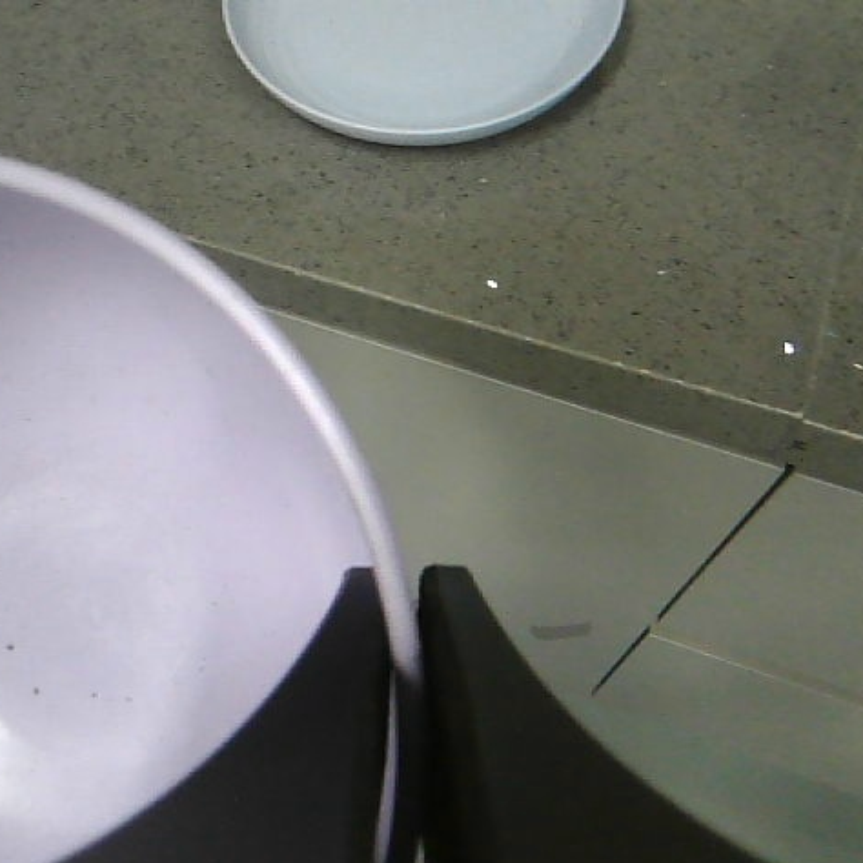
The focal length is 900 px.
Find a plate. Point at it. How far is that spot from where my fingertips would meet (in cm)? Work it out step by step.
Where the fingertips would meet: pixel (411, 633), depth ~ 12.0 cm
Plate: pixel (383, 71), depth ~ 51.8 cm
Ahead = object depth - fingertip depth = 51.8 - 12.0 = 39.8 cm
Right of the fingertips ~ -1.6 cm
Down from the fingertips ~ -22.2 cm
Straight-line distance = sqrt(ahead**2 + right**2 + down**2) = sqrt(39.8**2 + (-1.6)**2 + (-22.2)**2) = 45.6 cm
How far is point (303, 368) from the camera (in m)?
0.116
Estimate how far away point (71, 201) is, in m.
0.125
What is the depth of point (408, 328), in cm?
46.7
